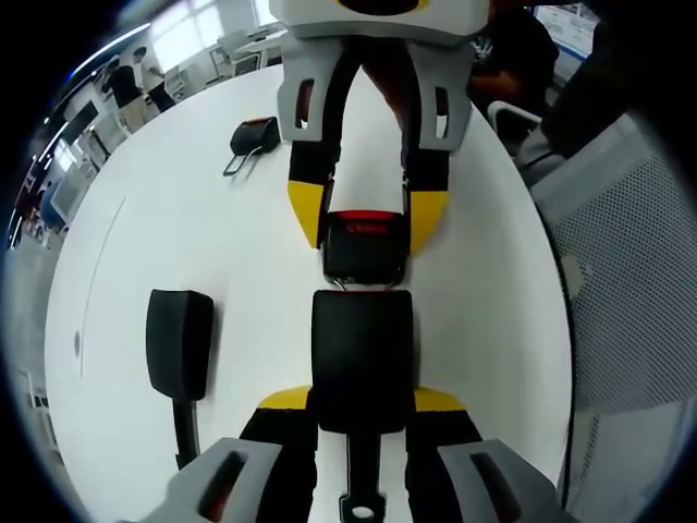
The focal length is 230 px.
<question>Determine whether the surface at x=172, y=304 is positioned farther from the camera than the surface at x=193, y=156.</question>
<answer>No</answer>
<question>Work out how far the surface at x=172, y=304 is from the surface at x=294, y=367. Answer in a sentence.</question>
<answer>It's about 8.9 cm.</answer>
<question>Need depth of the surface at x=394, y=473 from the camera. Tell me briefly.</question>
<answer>10.2 cm from the camera.</answer>
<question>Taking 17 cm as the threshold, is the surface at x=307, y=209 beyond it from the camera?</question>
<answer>No</answer>
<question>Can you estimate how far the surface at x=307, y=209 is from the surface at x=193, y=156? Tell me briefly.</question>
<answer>Roughly 23.8 cm.</answer>
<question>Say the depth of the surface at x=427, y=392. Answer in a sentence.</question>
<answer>The depth is 9.3 cm.</answer>
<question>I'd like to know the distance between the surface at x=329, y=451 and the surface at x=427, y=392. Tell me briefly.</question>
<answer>About 7.1 cm apart.</answer>
